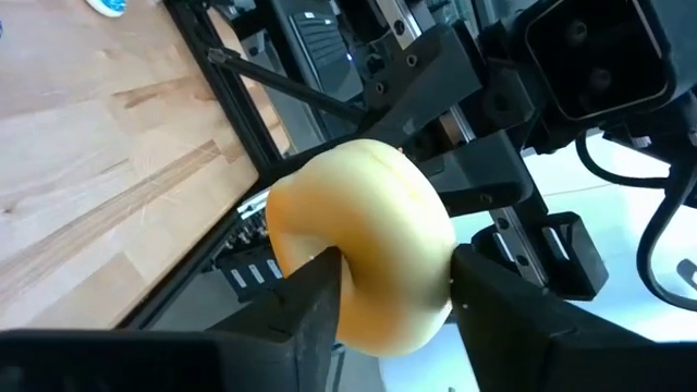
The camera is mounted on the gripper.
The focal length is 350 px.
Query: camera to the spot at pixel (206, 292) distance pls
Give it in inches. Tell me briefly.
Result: Relative to the camera, the spot at pixel (206, 292) sits at a depth of 17.8 inches.
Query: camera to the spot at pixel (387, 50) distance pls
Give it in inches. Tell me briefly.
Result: Relative to the camera, the spot at pixel (387, 50) sits at a depth of 7.1 inches.
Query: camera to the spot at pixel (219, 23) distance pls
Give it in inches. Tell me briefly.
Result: Relative to the camera, the spot at pixel (219, 23) sits at a depth of 25.3 inches.
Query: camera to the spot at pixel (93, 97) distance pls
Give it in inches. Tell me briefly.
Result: Relative to the camera, the spot at pixel (93, 97) sits at a depth of 14.7 inches.
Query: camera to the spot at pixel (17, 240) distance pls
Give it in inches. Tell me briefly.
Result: Relative to the camera, the spot at pixel (17, 240) sits at a depth of 10.8 inches.
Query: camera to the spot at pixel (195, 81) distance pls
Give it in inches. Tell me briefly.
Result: Relative to the camera, the spot at pixel (195, 81) sits at a depth of 21.8 inches.
